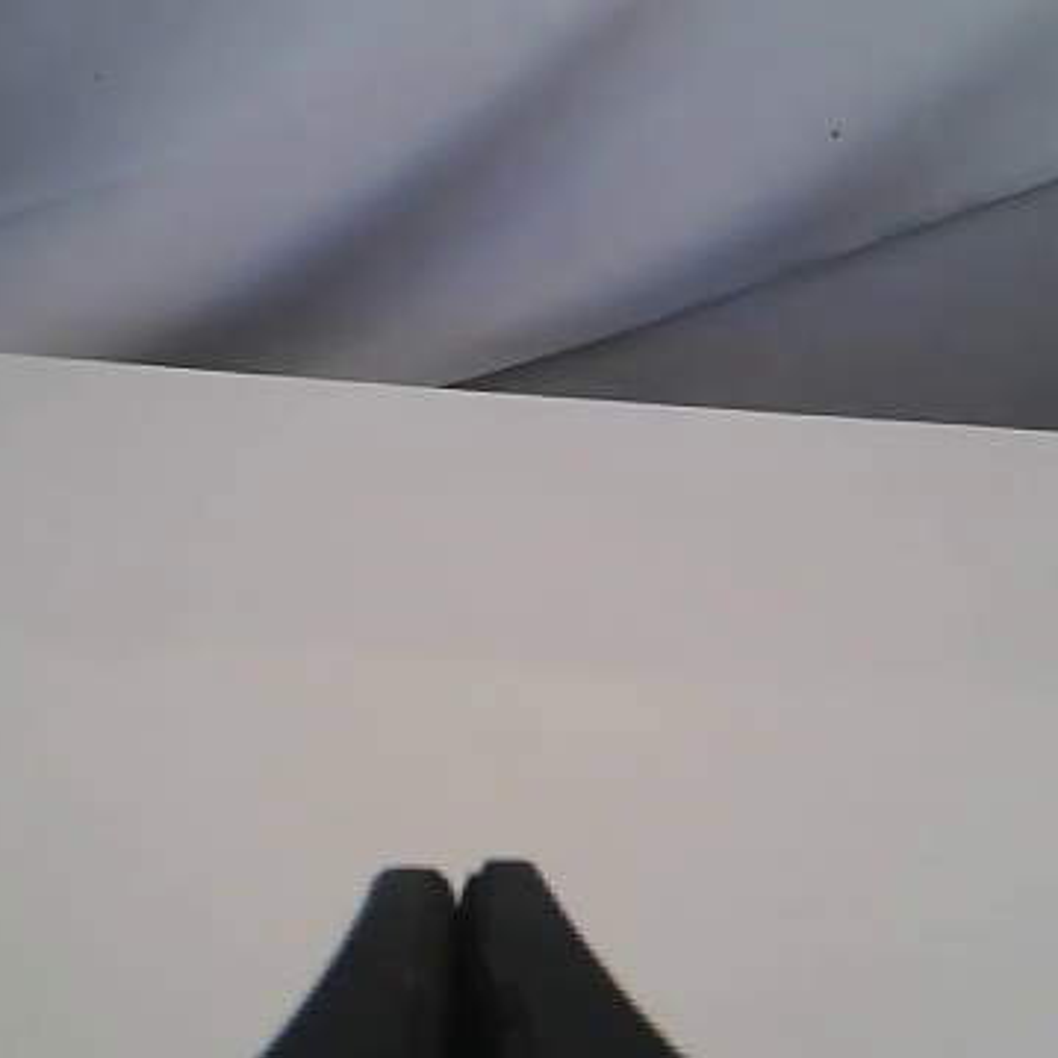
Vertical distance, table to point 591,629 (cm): 0
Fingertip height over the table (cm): 18
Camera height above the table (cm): 27
